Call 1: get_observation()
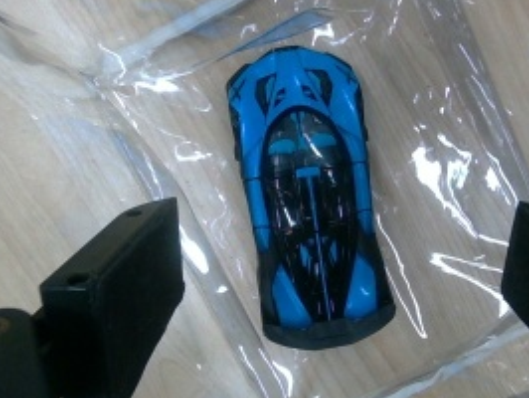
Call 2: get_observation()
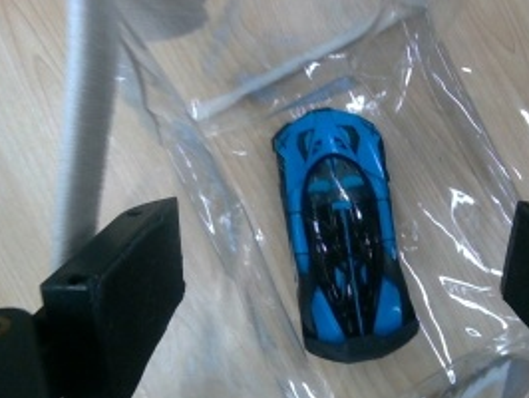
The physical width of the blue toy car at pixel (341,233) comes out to 6.3 cm.
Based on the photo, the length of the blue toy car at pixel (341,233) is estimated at 15.3 cm.
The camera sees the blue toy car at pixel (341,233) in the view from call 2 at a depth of 25.7 cm.
